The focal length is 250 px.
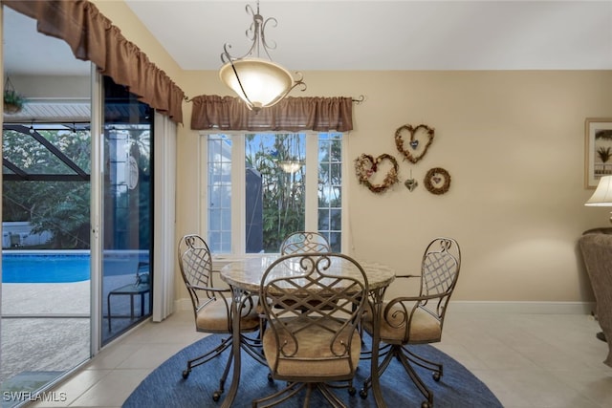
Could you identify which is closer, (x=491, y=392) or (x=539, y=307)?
(x=491, y=392)

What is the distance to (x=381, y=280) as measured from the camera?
1.44 metres

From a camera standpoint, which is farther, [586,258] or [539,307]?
[539,307]

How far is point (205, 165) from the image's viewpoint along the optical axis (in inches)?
117

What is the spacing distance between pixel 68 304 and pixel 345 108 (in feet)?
11.9

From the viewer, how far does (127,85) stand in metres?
1.90

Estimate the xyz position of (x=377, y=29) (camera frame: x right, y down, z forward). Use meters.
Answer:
(0.64, -1.58, 2.27)

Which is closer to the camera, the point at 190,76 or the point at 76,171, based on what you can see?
the point at 76,171

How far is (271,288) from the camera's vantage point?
1229 mm

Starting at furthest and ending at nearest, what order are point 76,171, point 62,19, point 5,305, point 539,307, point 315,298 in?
point 539,307 > point 5,305 > point 76,171 > point 62,19 > point 315,298

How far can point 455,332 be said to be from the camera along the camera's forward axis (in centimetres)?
242

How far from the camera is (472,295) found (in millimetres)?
2902

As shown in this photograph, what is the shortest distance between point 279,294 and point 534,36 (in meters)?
3.30

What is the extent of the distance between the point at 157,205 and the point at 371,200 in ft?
7.57

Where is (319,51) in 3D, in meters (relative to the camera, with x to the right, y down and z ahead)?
(0.14, -1.57, 2.59)

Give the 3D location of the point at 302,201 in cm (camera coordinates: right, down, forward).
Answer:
(-4, -3, 300)

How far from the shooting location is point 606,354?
2.08 metres

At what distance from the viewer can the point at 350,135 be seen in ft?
9.55

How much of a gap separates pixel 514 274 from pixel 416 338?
2.25 metres

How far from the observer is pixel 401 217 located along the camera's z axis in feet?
9.55

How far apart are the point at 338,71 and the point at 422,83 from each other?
0.98 meters

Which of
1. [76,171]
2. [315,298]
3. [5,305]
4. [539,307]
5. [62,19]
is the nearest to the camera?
[315,298]

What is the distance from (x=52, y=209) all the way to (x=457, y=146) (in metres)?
3.94
